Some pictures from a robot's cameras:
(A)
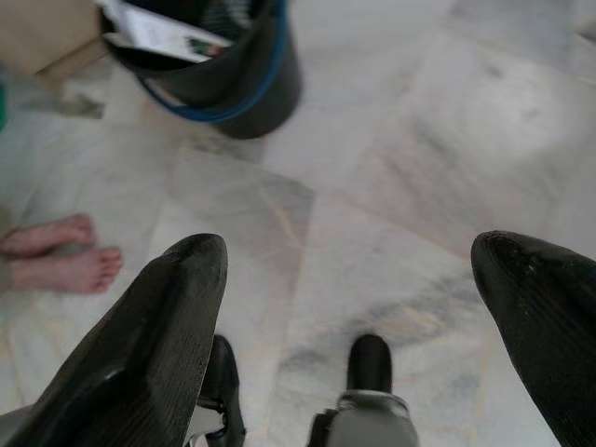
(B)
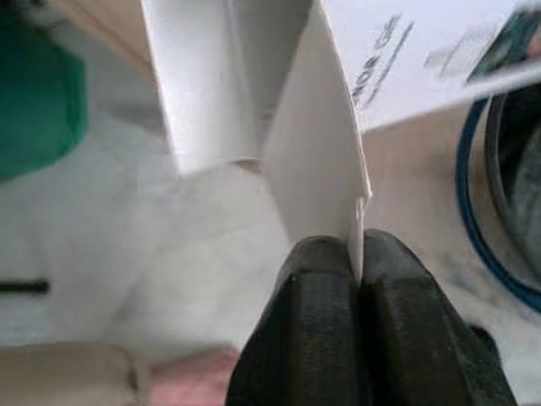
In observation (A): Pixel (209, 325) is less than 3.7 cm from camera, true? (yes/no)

No

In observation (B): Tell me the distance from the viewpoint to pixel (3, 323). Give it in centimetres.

85.7

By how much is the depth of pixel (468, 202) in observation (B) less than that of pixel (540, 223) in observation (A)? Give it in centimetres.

15.6

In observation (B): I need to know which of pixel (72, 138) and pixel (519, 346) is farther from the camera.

pixel (72, 138)

